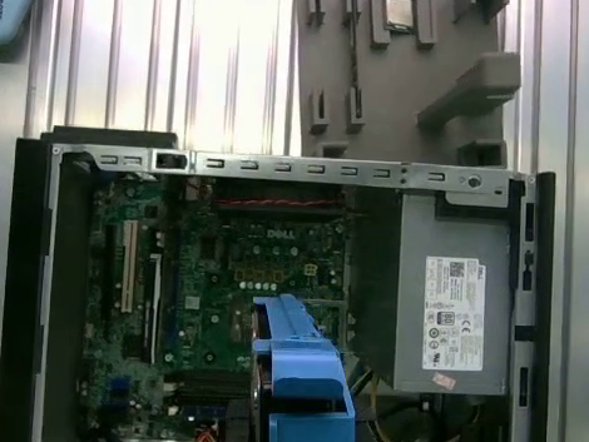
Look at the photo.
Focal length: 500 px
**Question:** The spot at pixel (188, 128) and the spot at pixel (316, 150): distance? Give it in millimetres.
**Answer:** 133 mm

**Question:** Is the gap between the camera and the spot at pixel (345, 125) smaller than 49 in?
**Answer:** yes

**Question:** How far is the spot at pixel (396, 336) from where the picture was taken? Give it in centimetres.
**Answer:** 34.4 cm

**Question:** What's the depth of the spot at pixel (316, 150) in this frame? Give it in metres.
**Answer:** 0.467 m

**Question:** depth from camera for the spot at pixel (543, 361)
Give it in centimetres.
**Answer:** 34.0 cm

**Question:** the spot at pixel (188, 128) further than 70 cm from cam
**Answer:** no

